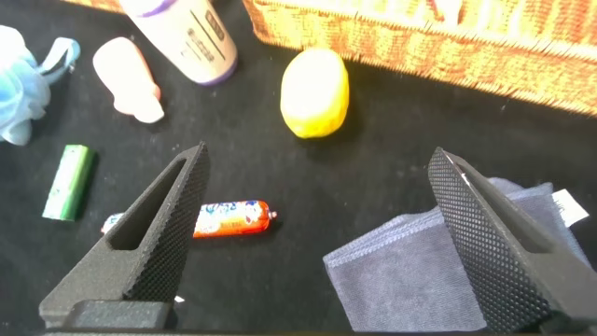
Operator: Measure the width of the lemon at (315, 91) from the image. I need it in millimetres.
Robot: approximately 59 mm
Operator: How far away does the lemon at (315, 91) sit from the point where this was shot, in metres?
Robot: approximately 0.250 m
